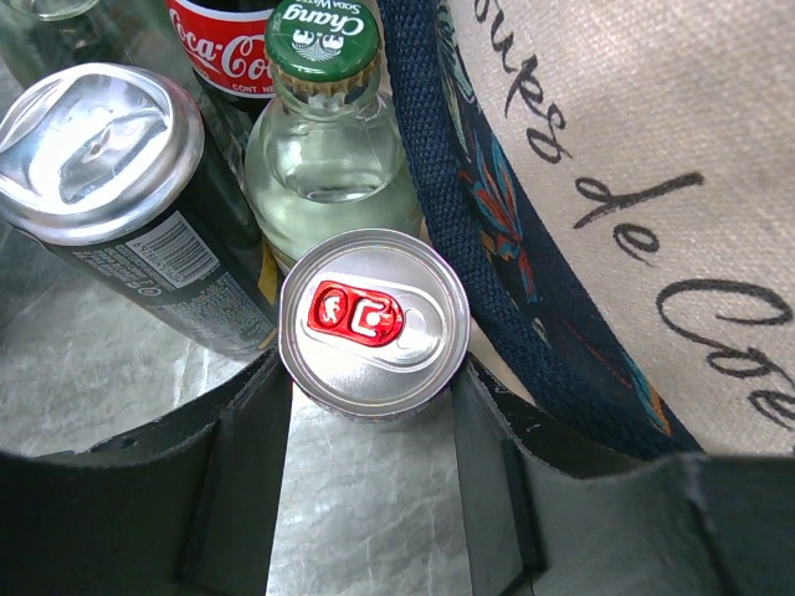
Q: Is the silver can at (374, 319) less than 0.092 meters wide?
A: yes
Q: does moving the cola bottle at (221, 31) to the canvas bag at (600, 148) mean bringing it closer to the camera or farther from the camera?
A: closer
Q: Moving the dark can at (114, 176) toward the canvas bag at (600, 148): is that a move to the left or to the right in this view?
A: right
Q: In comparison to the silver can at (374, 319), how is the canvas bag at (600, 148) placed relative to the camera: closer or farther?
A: closer
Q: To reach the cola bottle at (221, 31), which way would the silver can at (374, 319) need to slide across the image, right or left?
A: left
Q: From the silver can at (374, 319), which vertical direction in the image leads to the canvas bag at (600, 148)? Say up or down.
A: up
